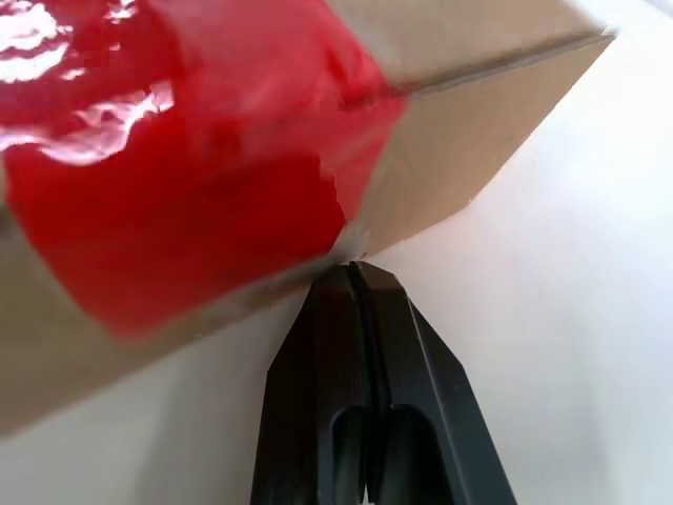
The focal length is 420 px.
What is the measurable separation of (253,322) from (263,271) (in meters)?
0.018

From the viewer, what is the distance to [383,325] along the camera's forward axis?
0.067 m

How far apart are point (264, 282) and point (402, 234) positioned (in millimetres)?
38

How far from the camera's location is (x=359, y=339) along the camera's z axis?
2.57 inches

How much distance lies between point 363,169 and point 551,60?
42mm

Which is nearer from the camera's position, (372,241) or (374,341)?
(374,341)

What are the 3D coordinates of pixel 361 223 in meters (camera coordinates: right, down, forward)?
(0.006, -0.006, 0.084)

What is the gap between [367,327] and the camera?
68mm

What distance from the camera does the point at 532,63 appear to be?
0.073 meters

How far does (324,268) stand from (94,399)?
0.165 ft

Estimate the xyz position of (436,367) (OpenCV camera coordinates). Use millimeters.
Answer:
(16, 18, 64)

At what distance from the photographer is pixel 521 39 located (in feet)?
0.237

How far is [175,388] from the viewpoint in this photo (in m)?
0.081

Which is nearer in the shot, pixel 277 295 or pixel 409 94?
pixel 409 94

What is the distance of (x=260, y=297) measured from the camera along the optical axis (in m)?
0.083

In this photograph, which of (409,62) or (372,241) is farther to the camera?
(372,241)

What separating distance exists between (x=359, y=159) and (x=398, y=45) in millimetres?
19

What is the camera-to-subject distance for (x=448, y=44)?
67 millimetres

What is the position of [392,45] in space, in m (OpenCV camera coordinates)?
(0.010, -0.032, 0.064)

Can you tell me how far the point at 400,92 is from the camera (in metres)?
0.060

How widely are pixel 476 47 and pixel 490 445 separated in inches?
2.42
